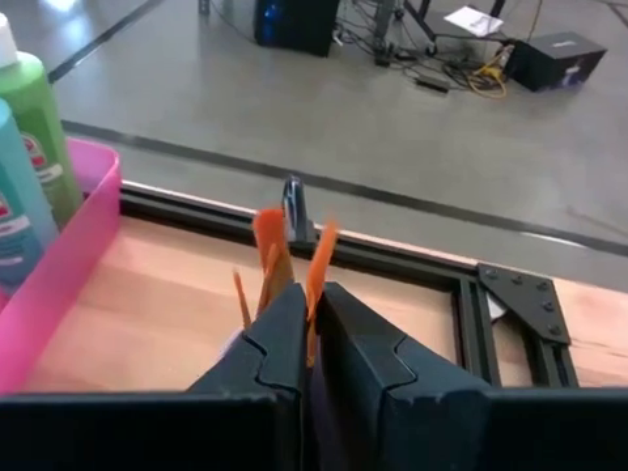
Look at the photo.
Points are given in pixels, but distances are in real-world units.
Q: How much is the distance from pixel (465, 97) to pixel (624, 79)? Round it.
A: 1.3 metres.
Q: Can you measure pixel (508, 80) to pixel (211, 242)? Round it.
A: 2.8 metres.
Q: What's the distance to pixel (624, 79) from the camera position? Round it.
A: 3.0 metres.
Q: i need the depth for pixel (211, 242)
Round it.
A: 0.4 metres.
